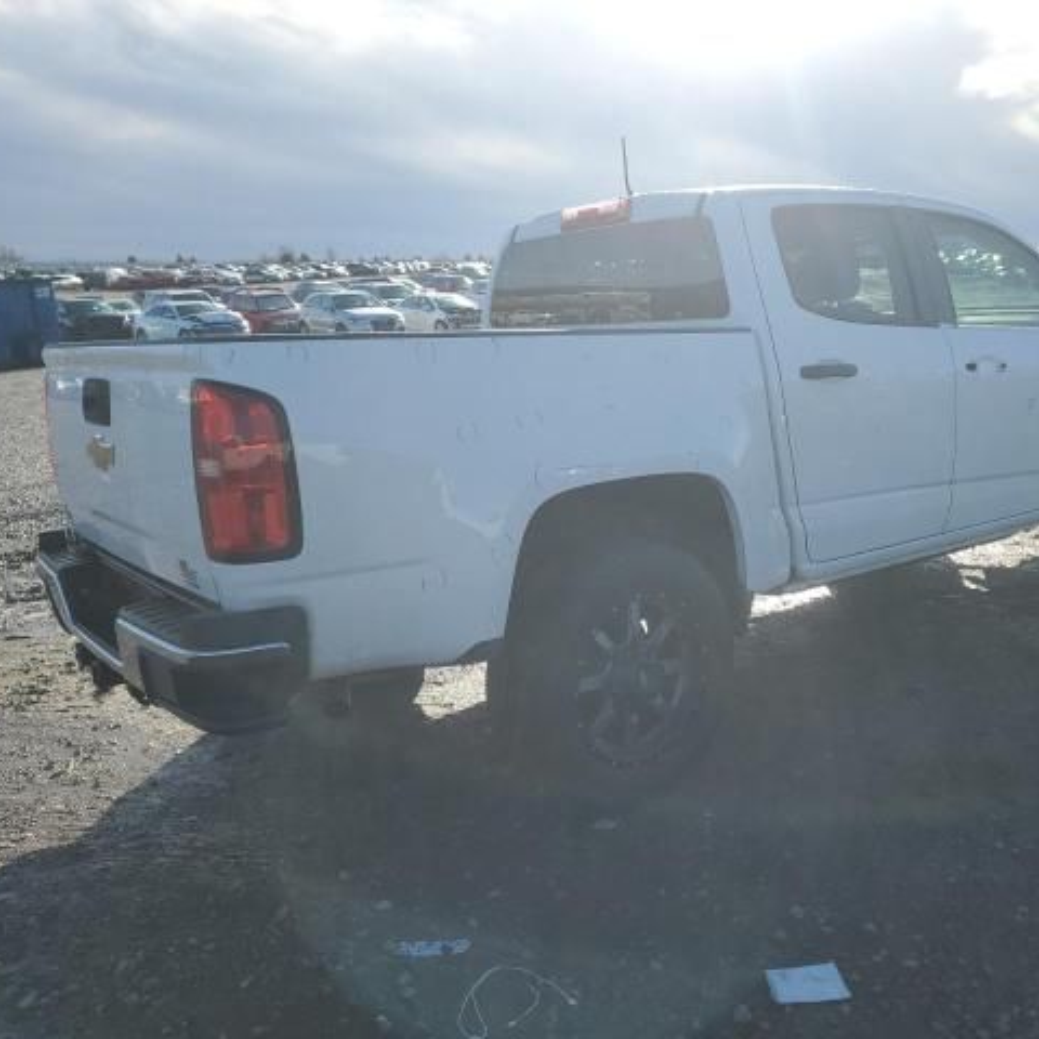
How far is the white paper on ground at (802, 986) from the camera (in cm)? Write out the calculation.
Edge pixels: (768, 989), (845, 980)
Physical size ≈ 19.6 cm
Size in the image = √((845 − 768)² + (989 − 980)²) = 78 px
Focal length ≈ 1100 px
Distance from the camera = focal length × physical size / size in the image = 1100 × 19.6 / 78 = 276.4 cm
